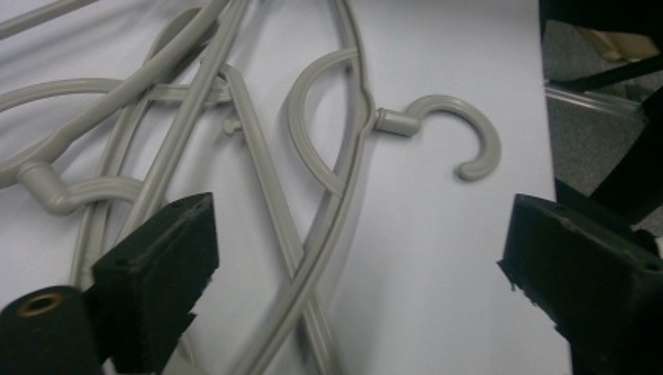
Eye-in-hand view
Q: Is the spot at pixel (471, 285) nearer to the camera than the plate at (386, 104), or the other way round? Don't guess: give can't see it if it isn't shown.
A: can't see it
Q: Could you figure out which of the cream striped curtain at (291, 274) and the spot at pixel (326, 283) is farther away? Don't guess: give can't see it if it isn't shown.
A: can't see it
Q: Find the depth of the spot at pixel (17, 183).
A: 177 mm
Q: Report the depth value at the spot at pixel (349, 324).
A: 158 mm
